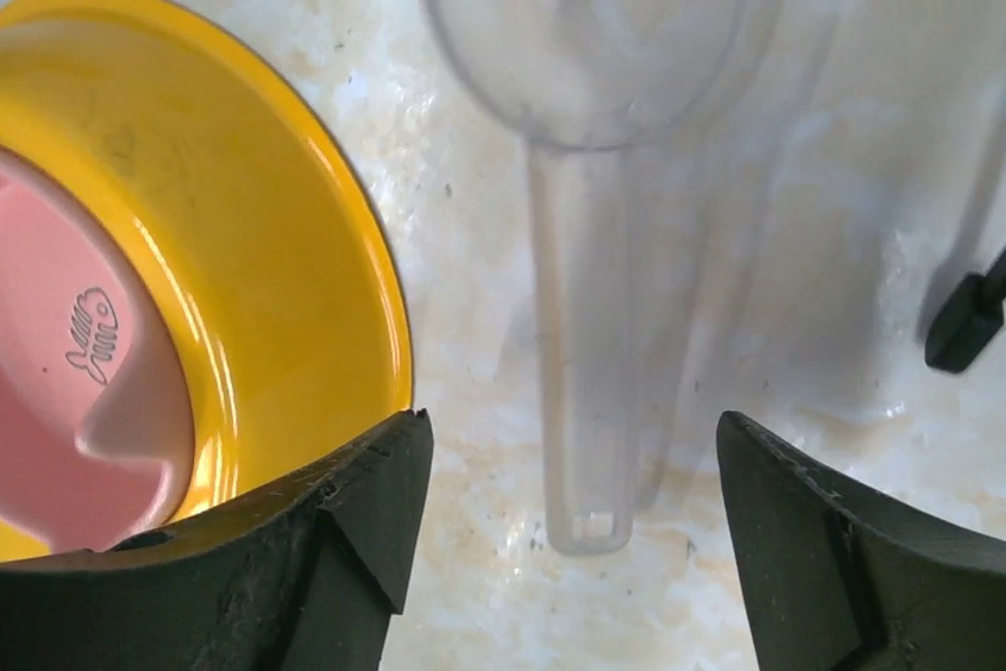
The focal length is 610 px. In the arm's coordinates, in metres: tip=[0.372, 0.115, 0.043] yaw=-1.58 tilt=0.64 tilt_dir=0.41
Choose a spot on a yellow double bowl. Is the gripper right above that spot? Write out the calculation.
Yellow double bowl: at (143, 108)
Going straight down, the gripper lands at: (599, 383)
Gap right in the image ≈ -0.118 m
Gap up in the image ≈ 0.074 m
Image right, in the arm's axes = (cos(yaw), sin(yaw)) = (cos(-1.58), sin(-1.58)) = (-0.009, -1.000)
Image up, in the arm's axes = (-sin(yaw), cos(yaw)) = (1.000, -0.009)
Move = gap right × image right + gap up × image up = -0.118 × (-0.009, -1.000) + 0.074 × (1.000, -0.009) = (0.075, 0.117) m
Target = tip + move = (0.372, 0.115) + (0.075, 0.117) = (0.447, 0.232) m
Distance to move = √(0.075² + 0.117²) = 0.139 m
Lined up (within 0.02 m)? 0.139 ≥ 0.02, so no
